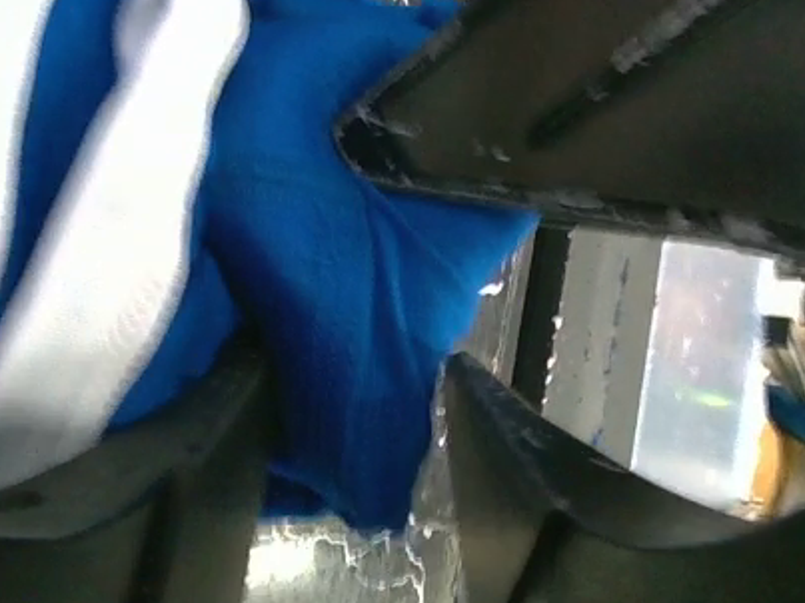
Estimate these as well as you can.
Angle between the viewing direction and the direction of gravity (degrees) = 58
